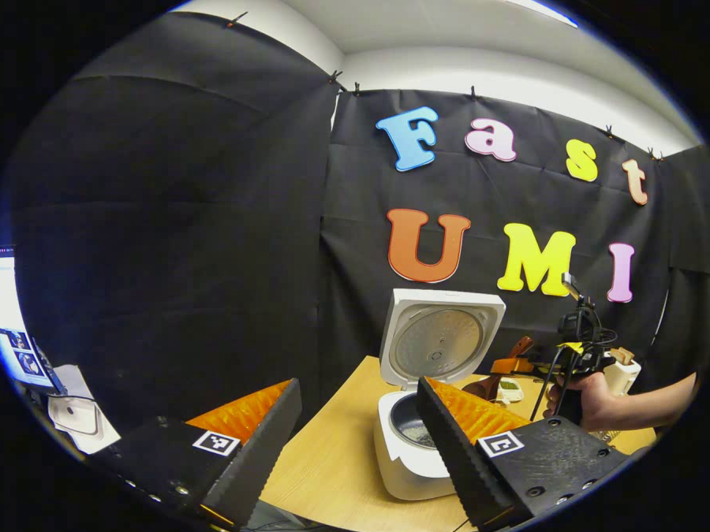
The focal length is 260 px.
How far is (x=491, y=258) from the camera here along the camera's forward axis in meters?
0.843

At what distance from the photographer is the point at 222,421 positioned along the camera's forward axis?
81mm

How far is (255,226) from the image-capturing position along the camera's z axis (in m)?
0.723

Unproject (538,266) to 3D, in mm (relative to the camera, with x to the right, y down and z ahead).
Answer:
(700, -4, 778)

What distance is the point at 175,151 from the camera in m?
0.445

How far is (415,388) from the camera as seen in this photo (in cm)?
46.5

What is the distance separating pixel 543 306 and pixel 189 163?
4.240ft

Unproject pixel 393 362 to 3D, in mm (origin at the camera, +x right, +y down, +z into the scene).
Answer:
(71, 208, 440)

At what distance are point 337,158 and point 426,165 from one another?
1.177 ft

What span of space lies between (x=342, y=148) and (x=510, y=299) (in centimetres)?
95.6

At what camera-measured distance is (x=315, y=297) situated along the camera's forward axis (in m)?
0.990

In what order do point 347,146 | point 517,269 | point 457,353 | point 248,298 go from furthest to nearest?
point 347,146 → point 517,269 → point 248,298 → point 457,353

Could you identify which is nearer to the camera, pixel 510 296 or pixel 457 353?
pixel 457 353

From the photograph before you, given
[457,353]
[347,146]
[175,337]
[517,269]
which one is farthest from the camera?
[347,146]

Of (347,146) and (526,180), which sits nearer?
(526,180)

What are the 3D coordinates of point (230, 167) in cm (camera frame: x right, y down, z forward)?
(-35.8, -32.1, 60.6)

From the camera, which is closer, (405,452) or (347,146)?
(405,452)

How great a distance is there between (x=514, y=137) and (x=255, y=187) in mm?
1002

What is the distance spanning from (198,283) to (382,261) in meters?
0.643

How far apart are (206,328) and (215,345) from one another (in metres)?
0.073

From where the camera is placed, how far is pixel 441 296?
1.330ft

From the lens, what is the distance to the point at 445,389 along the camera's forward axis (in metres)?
0.117

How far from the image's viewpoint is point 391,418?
13.95 inches
